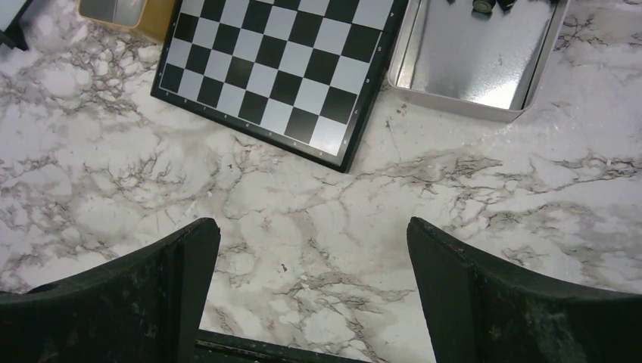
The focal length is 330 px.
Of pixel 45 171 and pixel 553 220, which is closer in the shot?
pixel 553 220

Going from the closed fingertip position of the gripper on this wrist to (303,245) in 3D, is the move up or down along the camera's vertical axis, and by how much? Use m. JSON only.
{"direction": "down", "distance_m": 0.050}

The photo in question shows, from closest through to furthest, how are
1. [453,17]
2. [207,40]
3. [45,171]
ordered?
[453,17] → [207,40] → [45,171]

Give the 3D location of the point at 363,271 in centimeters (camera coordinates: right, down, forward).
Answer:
(4.3, 9.3, 34.4)

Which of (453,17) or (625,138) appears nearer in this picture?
(625,138)

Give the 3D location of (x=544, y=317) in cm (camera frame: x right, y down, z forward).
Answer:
(3.8, 2.3, 5.6)

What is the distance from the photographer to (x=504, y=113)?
0.256 metres

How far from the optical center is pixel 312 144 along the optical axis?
34.3cm

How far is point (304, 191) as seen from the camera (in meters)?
0.366

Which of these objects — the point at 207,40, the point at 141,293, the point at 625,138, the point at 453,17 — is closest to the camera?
the point at 141,293

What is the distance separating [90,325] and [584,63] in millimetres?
361

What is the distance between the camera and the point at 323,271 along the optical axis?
0.360m

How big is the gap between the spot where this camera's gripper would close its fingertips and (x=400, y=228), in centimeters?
20.1

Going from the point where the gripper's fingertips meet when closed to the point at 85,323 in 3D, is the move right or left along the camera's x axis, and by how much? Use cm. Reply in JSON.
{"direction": "left", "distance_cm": 4.4}

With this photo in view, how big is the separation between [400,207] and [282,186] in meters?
0.134

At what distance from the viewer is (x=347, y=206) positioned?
34.8 cm

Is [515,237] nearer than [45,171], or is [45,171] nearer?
[515,237]

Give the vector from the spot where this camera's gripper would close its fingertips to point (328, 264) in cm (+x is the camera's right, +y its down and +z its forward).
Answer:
(1.2, 6.9, 20.8)

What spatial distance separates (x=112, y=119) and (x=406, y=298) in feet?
1.515

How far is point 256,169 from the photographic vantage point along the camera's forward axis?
0.387 metres

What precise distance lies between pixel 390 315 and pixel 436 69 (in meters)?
0.249

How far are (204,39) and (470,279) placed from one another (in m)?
0.402

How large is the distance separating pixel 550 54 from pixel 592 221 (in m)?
0.145

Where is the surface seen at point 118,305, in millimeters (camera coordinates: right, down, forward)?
(-49, 29, 78)

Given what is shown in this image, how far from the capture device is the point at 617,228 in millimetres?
267

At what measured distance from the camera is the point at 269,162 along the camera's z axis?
1.248 feet

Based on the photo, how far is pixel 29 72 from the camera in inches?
21.02
